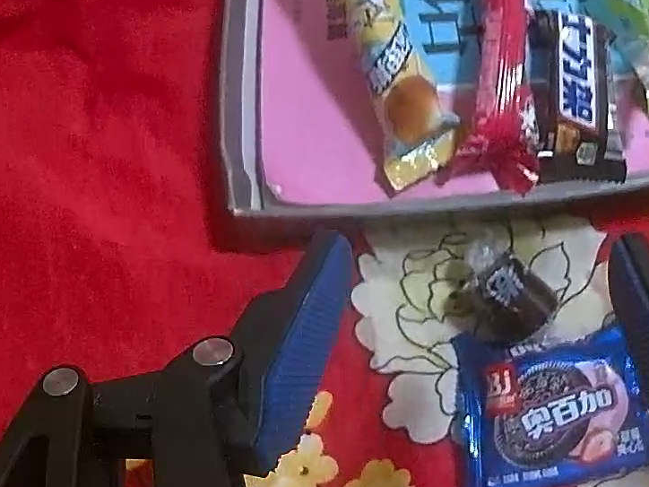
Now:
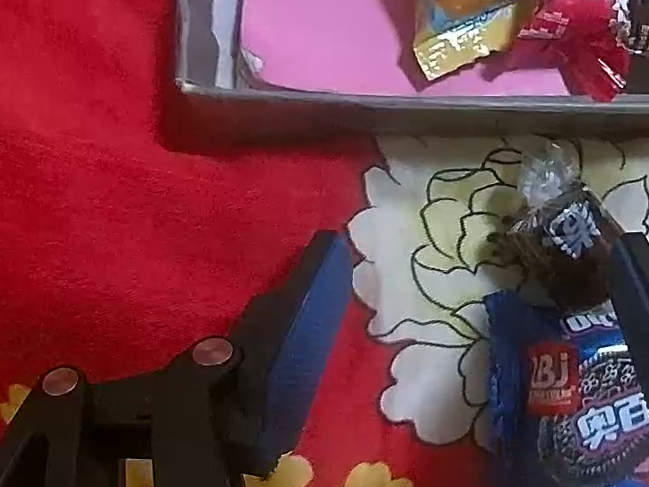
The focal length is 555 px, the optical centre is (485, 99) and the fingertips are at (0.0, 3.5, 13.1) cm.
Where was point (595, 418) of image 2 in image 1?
[534, 416]
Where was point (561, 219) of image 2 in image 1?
[493, 278]
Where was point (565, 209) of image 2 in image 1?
[496, 271]
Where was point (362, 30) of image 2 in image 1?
[347, 159]
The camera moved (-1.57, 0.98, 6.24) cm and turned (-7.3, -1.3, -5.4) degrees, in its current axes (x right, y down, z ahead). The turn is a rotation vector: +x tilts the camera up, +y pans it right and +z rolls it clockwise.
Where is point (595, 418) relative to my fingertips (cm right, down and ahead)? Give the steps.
Same point in image 1: (534, 416)
Lens distortion: too large to triangulate
Depth by eye ≈ 11.9 cm
Right of the camera ≈ 2.7 cm
Down from the camera ≈ 7.9 cm
From the fingertips = (right, down, depth) - fingertips = (2.7, 7.9, 11.9) - (0.0, 3.5, 13.1) = (2.7, 4.4, -1.2) cm
Between the fingers? no
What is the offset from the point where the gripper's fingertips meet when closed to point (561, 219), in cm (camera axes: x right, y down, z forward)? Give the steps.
Same point in image 1: (493, 278)
Lens distortion: small
With the camera's turn undone = (493, 278) rotated by (7.3, 1.3, 5.4) degrees = (492, 203)
Disparity in x = 492 - 561 = -69 px
Pixels from centre = 492 - 485 = 7 px
Depth = (focal length · move right - pixels from centre · move ahead) / disparity = (555 · (-1.57) - 7 · 6.24) / (-69) = (-871.35 - 43.68) / (-69) = -915.03 / (-69) = 13.3 cm
Right of the camera = (x - centre x) · depth / focal length = (561 - 485) · 13.3 / 555 = 1.8 cm
Down from the camera = (y - centre y) · depth / focal length = (219 - 99) · 13.3 / 555 = 2.9 cm
From the fingertips = (right, down, depth) - fingertips = (1.8, 2.9, 13.3) - (0.0, 3.5, 13.1) = (1.8, -0.6, 0.2) cm
Between the fingers? yes
